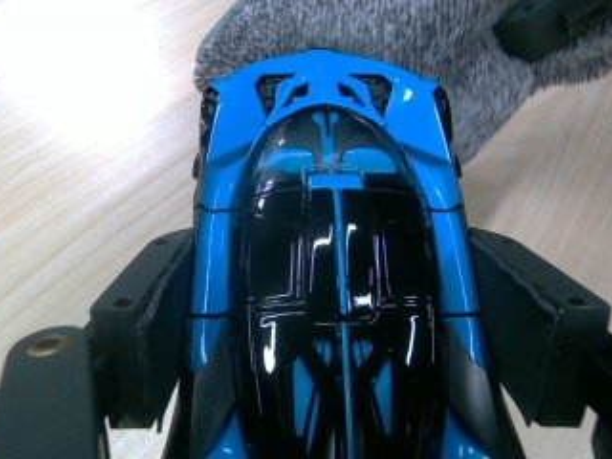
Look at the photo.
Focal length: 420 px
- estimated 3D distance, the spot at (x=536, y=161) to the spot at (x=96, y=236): 9.1 inches.
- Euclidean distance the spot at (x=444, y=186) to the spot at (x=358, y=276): 1.2 inches.
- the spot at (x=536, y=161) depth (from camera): 9.1 inches.
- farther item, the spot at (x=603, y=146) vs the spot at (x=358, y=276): The spot at (x=603, y=146).
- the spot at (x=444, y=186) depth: 3.5 inches.
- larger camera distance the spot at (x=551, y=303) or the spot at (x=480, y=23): The spot at (x=480, y=23).
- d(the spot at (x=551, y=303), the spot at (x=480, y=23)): 4.4 inches.
